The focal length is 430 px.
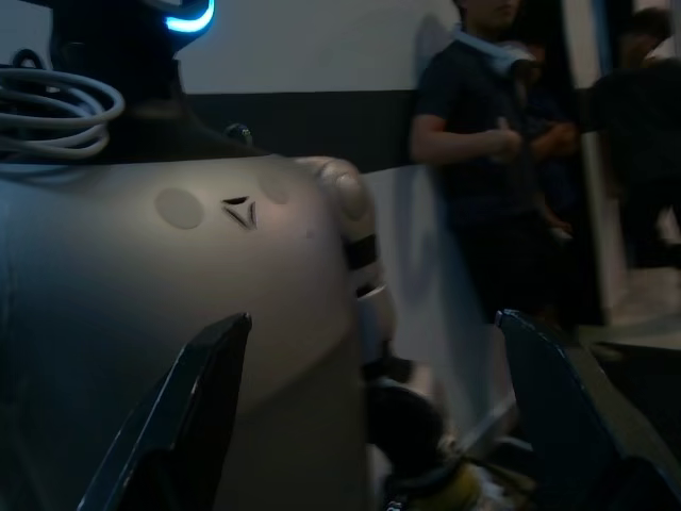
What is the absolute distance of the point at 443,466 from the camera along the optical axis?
337mm

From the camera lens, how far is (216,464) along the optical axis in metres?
0.085

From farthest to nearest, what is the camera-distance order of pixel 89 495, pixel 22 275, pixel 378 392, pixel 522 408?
pixel 378 392, pixel 22 275, pixel 522 408, pixel 89 495

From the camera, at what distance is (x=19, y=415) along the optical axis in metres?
0.210

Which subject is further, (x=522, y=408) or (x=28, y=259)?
(x=28, y=259)

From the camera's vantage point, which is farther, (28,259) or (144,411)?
(28,259)

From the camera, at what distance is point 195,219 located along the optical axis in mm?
260

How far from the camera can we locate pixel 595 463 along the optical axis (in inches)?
2.75

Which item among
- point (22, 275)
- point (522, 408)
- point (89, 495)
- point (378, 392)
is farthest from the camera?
point (378, 392)

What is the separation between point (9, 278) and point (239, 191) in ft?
0.441

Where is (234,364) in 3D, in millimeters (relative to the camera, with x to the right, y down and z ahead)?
(-24, 27, 99)

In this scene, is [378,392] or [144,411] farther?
[378,392]

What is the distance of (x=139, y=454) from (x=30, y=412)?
19.5cm

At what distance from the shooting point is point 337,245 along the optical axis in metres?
0.341

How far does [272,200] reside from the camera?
304 millimetres

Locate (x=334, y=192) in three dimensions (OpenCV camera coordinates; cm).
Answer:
(-0.5, -4.6, 34.6)

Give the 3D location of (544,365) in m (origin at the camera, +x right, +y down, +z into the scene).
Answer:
(0.042, 0.024, 0.088)

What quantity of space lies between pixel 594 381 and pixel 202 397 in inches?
2.78

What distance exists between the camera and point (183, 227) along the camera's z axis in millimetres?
254

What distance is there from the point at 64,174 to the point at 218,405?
0.209 metres

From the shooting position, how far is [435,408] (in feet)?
1.108
